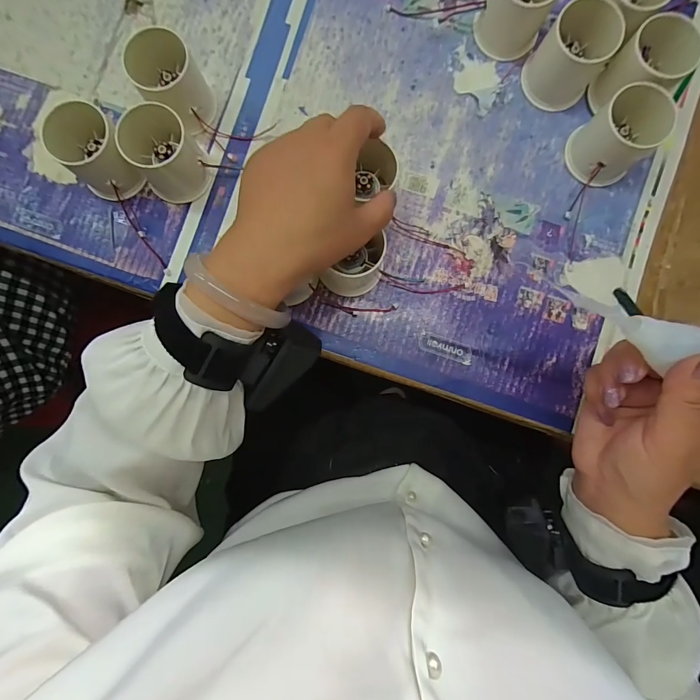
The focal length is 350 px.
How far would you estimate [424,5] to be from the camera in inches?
12.20

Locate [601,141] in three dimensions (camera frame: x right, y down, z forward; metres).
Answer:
(0.201, -0.167, 0.279)

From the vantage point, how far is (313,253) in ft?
0.662

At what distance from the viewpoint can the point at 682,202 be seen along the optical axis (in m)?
0.306

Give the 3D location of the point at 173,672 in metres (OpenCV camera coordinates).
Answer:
(-0.074, 0.135, 0.146)

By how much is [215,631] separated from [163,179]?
305 mm

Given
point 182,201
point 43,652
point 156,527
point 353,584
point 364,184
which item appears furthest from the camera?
point 182,201

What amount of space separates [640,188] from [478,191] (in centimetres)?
14.3

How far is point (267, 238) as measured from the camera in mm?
199

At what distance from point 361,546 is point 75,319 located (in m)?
0.547

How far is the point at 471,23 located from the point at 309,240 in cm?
28.4

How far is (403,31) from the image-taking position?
0.311 metres

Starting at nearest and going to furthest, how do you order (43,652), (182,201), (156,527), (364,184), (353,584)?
1. (43,652)
2. (353,584)
3. (156,527)
4. (364,184)
5. (182,201)

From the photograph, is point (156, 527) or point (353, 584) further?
point (156, 527)

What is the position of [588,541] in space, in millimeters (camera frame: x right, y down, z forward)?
(170, 137, 248)

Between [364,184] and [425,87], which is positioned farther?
[425,87]

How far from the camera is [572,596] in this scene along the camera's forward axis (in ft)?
0.896

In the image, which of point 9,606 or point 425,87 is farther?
point 425,87

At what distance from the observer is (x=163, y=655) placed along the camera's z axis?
150 mm

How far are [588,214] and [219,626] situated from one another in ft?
1.297

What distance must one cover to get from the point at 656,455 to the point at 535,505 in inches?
4.45

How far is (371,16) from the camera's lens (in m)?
0.310

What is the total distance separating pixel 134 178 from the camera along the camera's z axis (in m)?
0.288
